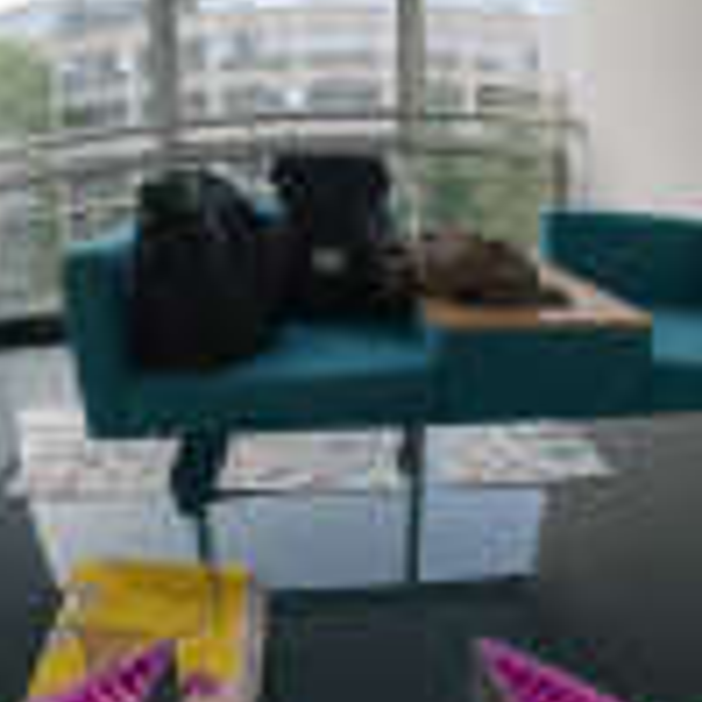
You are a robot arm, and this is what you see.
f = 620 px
(1) If you measured straight from the spot at (x=429, y=173) to the spot at (x=187, y=216) with a ruler, what would you get? Answer in a sentence.
Solution: That's roughly 217.6 cm.
(2) The spot at (x=429, y=173) is how far from the camera? Tell me briefly.
Solution: 303.7 cm, roughly.
(3) does the camera sit more than 20 cm from the spot at (x=684, y=684)
(yes/no)
Solution: Yes
(4) Identify the one closer to the camera: the spot at (x=655, y=464) or the spot at (x=187, y=216). Answer in a sentence.
Solution: It's the spot at (x=655, y=464).
(5) Report the depth value at the spot at (x=294, y=117). Tell me briefly.
Solution: 297.0 cm from the camera.
(6) Identify the one closer to the camera: the spot at (x=39, y=478) or the spot at (x=258, y=322). Answer in a sentence.
Solution: It's the spot at (x=39, y=478).
(7) Taking depth into account, what's the distance between the spot at (x=39, y=478) and the spot at (x=294, y=117)? Tell me briefly.
Solution: Roughly 263.7 cm in a straight line.
